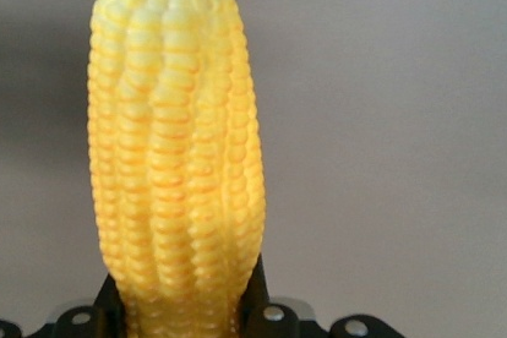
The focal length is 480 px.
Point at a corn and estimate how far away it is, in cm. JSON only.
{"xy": [173, 127], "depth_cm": 10.8}
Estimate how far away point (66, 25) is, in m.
0.363
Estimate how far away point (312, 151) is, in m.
0.381
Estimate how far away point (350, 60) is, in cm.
34.2
